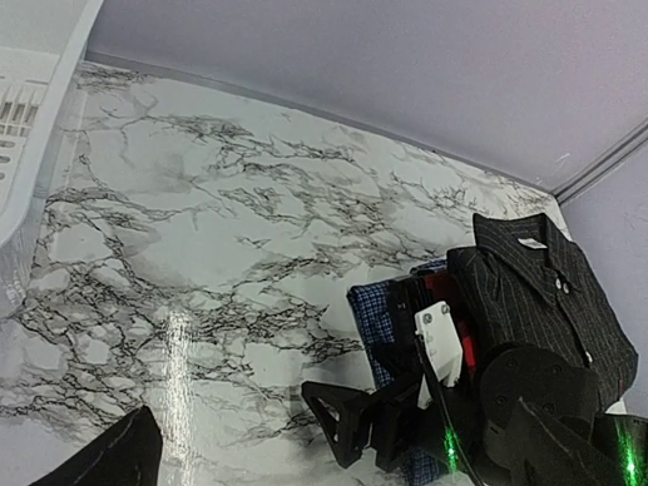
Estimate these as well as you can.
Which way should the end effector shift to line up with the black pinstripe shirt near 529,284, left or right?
right

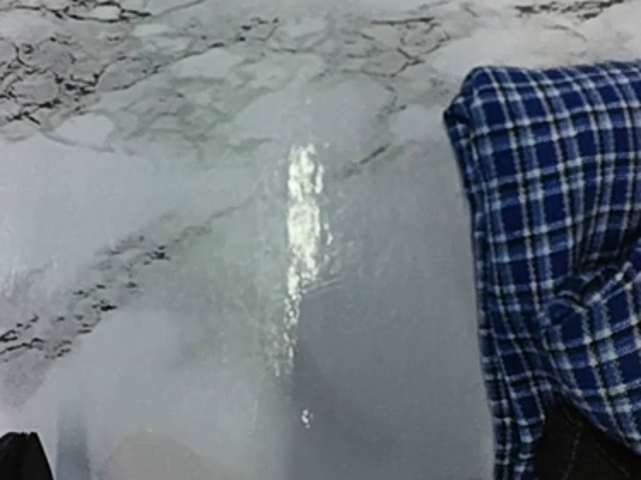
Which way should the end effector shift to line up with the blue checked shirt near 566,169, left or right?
right

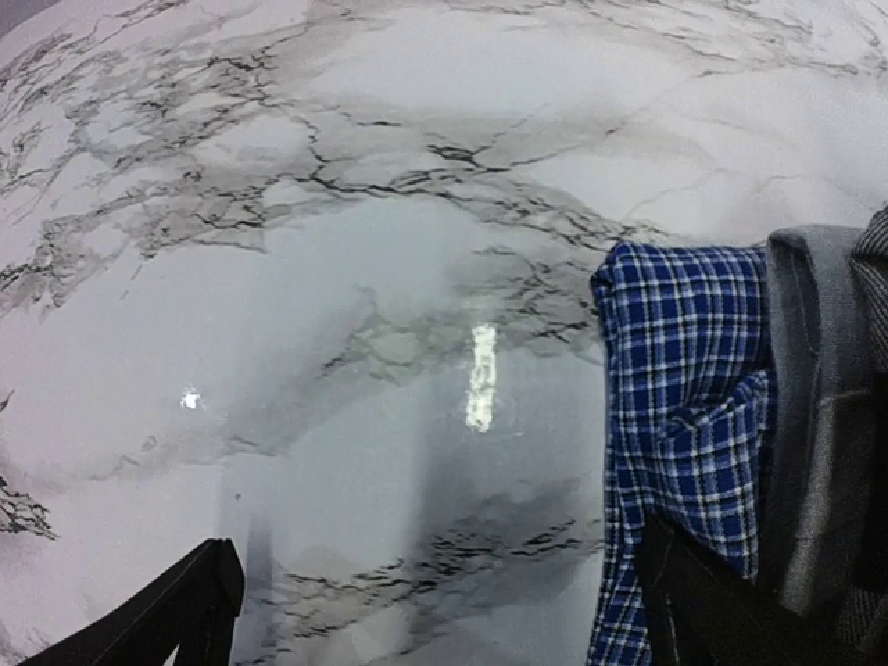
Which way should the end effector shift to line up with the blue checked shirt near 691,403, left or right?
right

